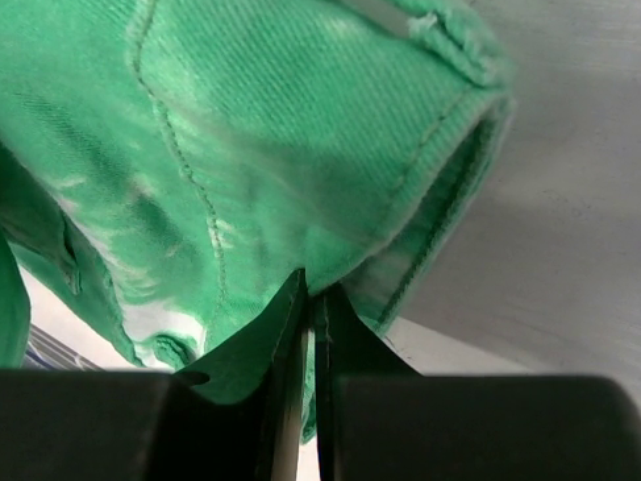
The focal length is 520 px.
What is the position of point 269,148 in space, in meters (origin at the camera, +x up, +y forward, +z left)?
(0.019, 0.105, 0.010)

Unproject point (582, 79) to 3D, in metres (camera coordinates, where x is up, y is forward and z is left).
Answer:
(0.025, 0.077, -0.040)

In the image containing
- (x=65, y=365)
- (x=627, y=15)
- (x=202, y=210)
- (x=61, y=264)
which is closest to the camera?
(x=627, y=15)

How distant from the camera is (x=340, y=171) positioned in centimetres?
10.1

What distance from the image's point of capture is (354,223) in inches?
4.28

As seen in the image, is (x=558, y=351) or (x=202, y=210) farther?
(x=202, y=210)

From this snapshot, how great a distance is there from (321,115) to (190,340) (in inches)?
4.73

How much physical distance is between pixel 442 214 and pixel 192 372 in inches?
2.25

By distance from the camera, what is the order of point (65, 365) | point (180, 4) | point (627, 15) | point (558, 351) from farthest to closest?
1. point (65, 365)
2. point (558, 351)
3. point (180, 4)
4. point (627, 15)

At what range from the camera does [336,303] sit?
115 mm

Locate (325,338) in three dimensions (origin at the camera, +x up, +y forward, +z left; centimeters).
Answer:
(-1.8, 9.5, -0.1)

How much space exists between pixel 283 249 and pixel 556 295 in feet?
0.214

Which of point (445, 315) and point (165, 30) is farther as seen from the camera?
point (445, 315)

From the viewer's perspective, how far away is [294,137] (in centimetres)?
10.0

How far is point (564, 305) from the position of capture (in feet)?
0.348

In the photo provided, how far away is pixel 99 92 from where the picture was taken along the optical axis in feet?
0.383

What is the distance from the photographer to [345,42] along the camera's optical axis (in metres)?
0.089

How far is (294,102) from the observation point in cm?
9.7

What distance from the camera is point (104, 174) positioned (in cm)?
13.8

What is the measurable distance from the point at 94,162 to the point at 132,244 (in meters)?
0.027

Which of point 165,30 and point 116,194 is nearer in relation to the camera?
point 165,30

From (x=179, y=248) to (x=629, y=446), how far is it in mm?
136
